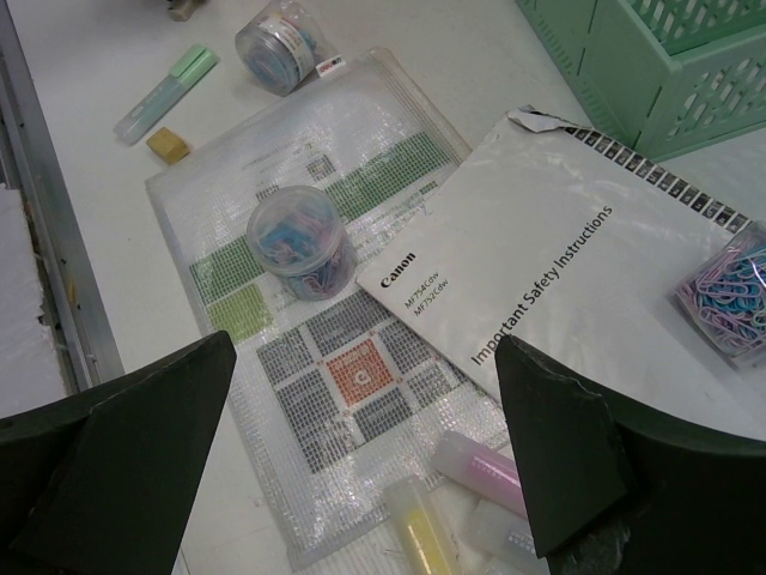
The yellowish block at pixel (165, 144) should sit in the middle of the final image. Trimming is not allowed, only adding canvas: which side, right or left?
1. right
2. left
2.

When the yellowish block at pixel (165, 144) is dragged toward the photo's centre, which side of it trails, right or left?
1. right
2. left
2.

